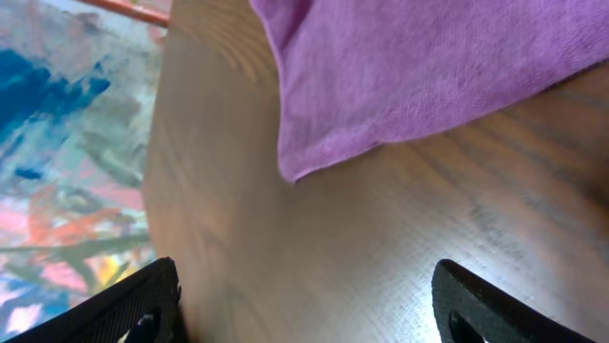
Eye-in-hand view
Looking down the gripper's axis, how far ahead of the tips is the mauve cloth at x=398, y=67? I need it in inches.
4.3
In the image from the wrist camera, what shift lines the gripper up on the mauve cloth? I need it in inches. Count left and up as positive.
[-2.1, 2.0]
